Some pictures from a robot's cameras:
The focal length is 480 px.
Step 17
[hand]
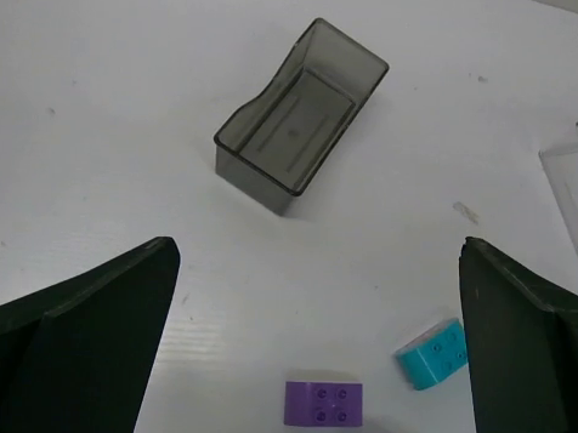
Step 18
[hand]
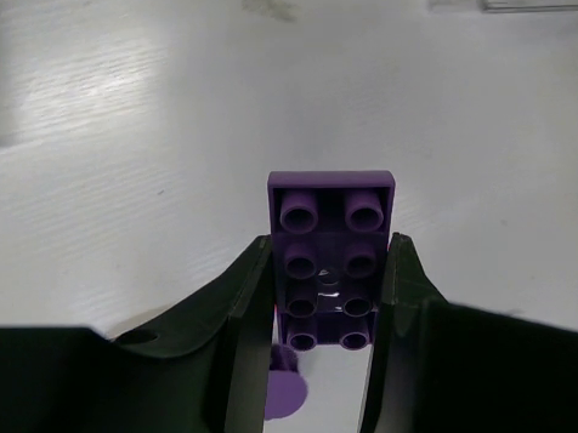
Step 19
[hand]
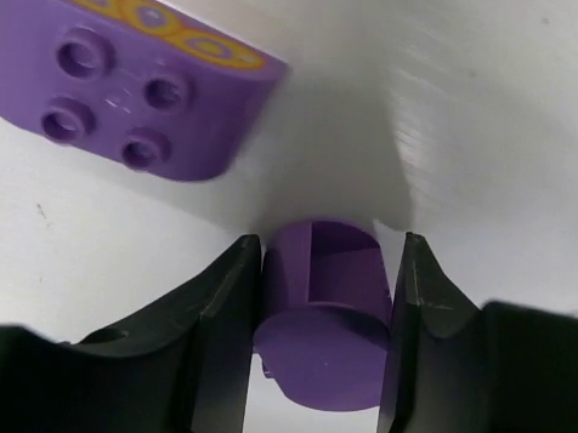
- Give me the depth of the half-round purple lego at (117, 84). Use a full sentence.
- The depth at the half-round purple lego at (117, 84) is 96 millimeters.
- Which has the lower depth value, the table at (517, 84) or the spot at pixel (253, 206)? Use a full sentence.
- Of the spot at pixel (253, 206) and the table at (517, 84), the one nearer the lens is the table at (517, 84).
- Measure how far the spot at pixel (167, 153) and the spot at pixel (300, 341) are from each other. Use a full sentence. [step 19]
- The spot at pixel (300, 341) lies at a distance from the spot at pixel (167, 153) of about 59 millimeters.
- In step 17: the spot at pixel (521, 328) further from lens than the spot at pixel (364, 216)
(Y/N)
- N
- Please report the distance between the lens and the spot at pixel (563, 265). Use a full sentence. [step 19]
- The spot at pixel (563, 265) appears at a camera distance of 169 millimeters.
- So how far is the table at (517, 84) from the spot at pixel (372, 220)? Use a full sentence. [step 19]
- From the table at (517, 84) to the spot at pixel (372, 220) it is 58 millimeters.
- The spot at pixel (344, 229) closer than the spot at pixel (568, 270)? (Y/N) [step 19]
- Y
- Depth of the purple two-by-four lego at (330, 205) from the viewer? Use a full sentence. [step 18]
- The distance from the camera to the purple two-by-four lego at (330, 205) is 123 millimeters.
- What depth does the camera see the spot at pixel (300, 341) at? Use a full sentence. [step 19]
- The distance from the camera to the spot at pixel (300, 341) is 127 millimeters.
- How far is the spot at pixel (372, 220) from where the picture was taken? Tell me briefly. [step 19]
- The depth of the spot at pixel (372, 220) is 150 millimeters.
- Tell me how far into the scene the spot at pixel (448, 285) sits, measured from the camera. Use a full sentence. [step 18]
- From where the picture was taken, the spot at pixel (448, 285) is about 361 millimeters away.
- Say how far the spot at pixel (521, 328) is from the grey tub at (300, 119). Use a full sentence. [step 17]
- A string stretched from the spot at pixel (521, 328) to the grey tub at (300, 119) would measure 382 millimeters.
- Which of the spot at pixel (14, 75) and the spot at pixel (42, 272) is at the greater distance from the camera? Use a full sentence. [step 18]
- In terms of distance to the camera, between the spot at pixel (14, 75) and the spot at pixel (42, 272) the larger belongs to the spot at pixel (42, 272).
